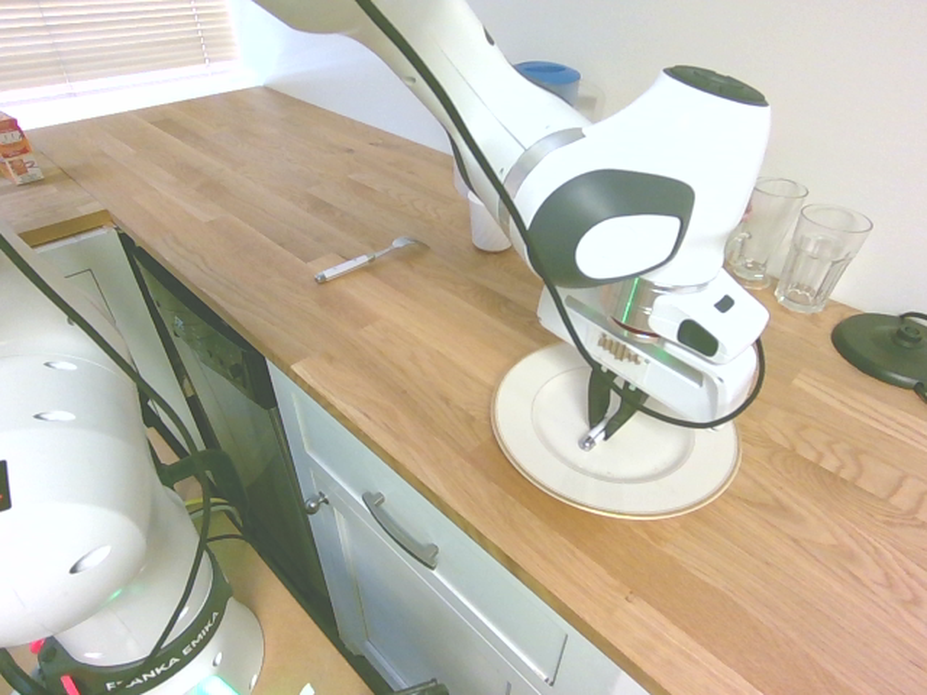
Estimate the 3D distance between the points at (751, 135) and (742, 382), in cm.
18.1
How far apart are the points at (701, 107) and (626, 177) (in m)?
0.062
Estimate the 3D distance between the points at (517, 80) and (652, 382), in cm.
26.7
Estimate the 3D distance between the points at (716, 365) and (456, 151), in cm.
25.3
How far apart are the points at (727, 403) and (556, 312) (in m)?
0.171
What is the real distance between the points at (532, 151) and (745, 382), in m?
0.240
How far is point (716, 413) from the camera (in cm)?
45.6
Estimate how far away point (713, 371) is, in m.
0.438
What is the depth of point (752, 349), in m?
0.438
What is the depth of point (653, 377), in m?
0.488
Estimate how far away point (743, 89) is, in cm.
33.9
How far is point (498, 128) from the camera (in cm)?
39.6
